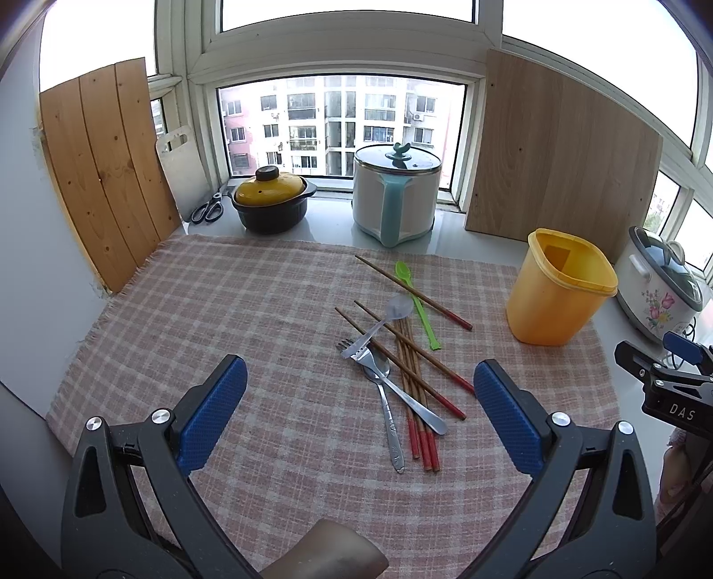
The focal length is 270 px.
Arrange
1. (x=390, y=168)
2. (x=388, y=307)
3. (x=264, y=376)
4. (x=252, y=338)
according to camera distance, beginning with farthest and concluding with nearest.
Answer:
1. (x=390, y=168)
2. (x=388, y=307)
3. (x=252, y=338)
4. (x=264, y=376)

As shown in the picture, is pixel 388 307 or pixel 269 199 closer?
pixel 388 307

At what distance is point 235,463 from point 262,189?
46.1cm

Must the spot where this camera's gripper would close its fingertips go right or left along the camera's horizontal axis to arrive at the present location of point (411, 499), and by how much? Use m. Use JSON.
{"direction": "right", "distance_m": 0.055}

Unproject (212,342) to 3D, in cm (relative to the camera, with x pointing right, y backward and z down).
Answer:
(-20.8, -34.7, 8.7)

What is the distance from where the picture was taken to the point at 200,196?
631 mm

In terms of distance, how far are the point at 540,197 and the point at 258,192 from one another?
0.591 meters

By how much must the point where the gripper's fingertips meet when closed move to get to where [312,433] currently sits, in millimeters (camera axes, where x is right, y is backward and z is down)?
(-50, -137, 133)

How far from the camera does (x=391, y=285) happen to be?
437 mm

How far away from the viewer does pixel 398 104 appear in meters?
0.535

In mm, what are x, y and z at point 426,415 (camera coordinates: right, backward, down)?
(77, -276, 150)

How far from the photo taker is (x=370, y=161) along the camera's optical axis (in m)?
0.451

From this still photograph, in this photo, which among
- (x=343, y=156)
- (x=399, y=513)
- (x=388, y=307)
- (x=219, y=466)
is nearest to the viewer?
(x=399, y=513)

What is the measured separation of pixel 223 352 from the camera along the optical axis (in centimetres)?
33.6

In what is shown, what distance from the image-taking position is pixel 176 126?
51.1cm

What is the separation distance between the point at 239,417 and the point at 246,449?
42 mm

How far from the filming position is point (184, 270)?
0.453 m

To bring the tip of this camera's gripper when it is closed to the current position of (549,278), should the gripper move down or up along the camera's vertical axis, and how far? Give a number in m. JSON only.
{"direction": "up", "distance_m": 0.039}

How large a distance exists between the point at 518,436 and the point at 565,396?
0.339 metres

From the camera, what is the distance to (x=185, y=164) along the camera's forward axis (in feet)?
1.788

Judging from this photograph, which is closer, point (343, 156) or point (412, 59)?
point (412, 59)

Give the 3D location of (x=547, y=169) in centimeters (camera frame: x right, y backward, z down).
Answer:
(40.6, -44.8, -23.9)

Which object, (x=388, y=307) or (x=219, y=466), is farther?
(x=388, y=307)

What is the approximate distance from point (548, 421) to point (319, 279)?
15.96 inches

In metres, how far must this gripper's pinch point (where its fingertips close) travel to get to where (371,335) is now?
0.208

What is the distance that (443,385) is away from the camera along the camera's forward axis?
1.021 ft

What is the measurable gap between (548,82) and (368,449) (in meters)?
0.698
